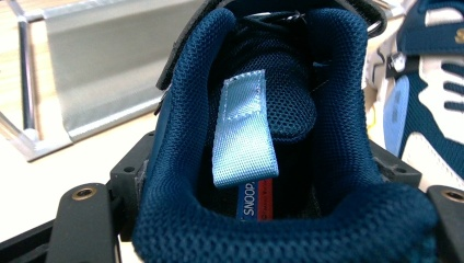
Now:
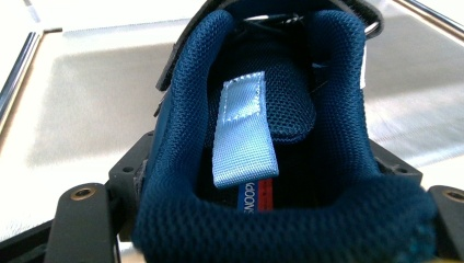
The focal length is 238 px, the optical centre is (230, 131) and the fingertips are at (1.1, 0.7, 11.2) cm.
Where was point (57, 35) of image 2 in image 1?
[40, 23]
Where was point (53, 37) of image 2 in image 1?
[38, 24]
